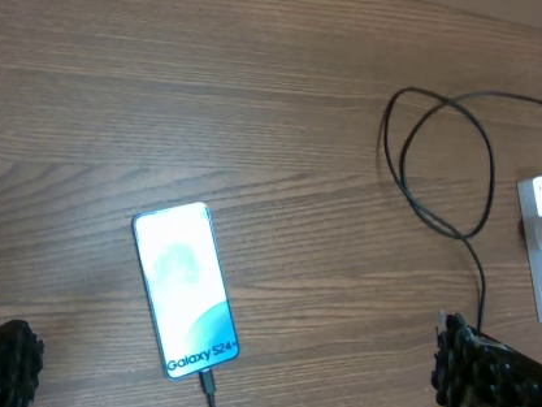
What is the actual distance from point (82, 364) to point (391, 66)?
1.662ft

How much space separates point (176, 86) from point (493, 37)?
0.523m

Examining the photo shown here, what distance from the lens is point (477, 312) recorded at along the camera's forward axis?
1.904 feet

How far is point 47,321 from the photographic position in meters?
0.358

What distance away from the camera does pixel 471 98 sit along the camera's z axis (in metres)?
0.632

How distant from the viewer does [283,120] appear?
48.9 centimetres

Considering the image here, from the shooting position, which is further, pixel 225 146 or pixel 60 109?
pixel 225 146

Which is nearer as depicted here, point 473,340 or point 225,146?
point 473,340

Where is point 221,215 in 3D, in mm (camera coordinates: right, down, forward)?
(-52, 12, 441)

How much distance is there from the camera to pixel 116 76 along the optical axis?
411mm

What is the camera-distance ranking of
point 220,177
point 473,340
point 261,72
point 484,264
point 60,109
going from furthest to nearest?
point 484,264 > point 261,72 > point 220,177 > point 60,109 > point 473,340

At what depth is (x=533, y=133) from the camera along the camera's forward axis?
68.3 centimetres

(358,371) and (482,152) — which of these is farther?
(482,152)

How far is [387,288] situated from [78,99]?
40.5cm

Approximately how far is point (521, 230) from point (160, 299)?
53.1cm

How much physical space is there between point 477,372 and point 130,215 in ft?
1.185

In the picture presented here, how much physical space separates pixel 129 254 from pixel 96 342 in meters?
0.084

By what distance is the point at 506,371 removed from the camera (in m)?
0.077

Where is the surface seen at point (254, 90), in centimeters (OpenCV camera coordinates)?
(-2.0, -12.9, 47.7)

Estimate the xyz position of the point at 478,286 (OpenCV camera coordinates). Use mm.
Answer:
(278, 111, 587)

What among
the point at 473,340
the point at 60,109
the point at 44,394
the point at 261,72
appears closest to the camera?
the point at 473,340

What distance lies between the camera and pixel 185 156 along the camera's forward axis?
0.432 m

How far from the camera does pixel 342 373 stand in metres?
0.480
